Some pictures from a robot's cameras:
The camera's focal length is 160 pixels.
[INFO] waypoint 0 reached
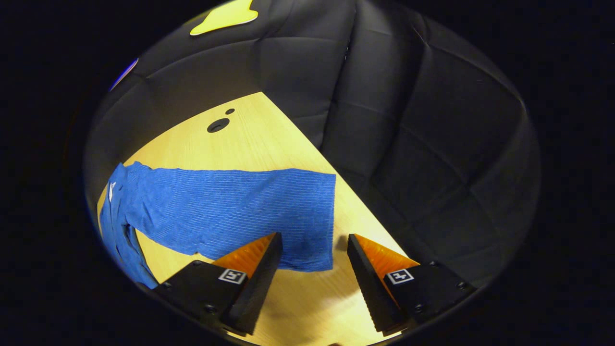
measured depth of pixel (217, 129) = 254 mm
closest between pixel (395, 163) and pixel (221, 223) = Pixel (221, 223)
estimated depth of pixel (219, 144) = 226 mm
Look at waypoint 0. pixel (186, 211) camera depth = 149 mm
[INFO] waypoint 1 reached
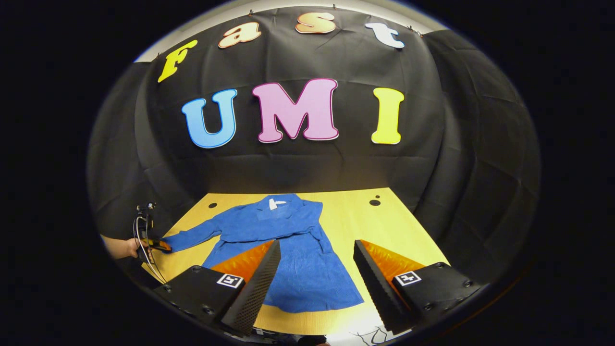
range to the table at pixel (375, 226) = 499 mm
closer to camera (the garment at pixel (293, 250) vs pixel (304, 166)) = The garment at pixel (293, 250)
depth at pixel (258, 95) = 527 mm
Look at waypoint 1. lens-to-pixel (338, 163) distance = 700 mm
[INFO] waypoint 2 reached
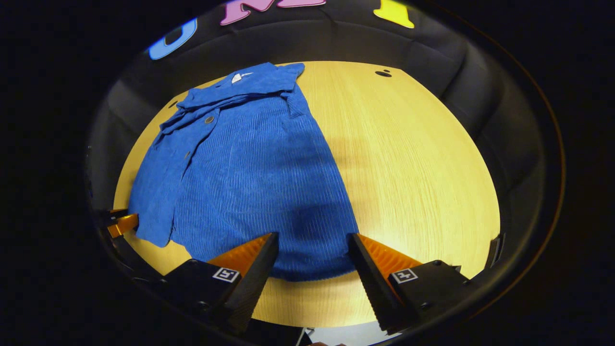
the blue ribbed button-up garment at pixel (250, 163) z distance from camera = 182 mm
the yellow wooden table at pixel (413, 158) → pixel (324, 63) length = 467 mm
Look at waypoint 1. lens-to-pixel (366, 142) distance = 635 mm
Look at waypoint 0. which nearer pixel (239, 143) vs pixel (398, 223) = Pixel (239, 143)
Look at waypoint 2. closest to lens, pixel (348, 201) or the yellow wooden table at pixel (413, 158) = Pixel (348, 201)
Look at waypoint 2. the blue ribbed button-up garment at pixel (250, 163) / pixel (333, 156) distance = 103 mm
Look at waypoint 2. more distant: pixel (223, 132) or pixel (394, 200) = Pixel (223, 132)
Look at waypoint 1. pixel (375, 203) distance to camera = 647 mm
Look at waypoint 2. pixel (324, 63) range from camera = 380 mm
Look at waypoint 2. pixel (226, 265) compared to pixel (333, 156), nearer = Pixel (226, 265)
